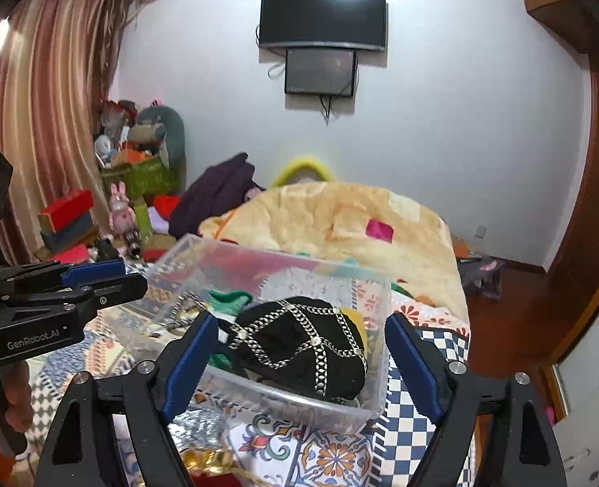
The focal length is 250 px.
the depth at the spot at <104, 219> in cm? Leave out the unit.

138.0

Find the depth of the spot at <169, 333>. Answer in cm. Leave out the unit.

20.0

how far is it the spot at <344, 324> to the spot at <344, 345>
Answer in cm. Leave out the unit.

2.7

